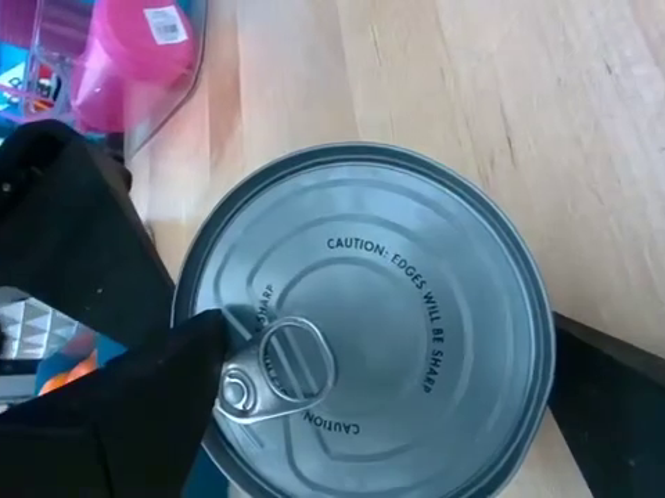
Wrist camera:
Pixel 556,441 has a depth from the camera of 9.8 cm.
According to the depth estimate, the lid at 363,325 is 9.3 cm from the camera.
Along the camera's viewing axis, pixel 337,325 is 9.5 cm out.
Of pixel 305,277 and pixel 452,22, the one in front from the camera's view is pixel 305,277.
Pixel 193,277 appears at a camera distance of 10.6 cm.
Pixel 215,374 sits 9.8 cm from the camera.
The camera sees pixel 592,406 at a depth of 8.2 cm.
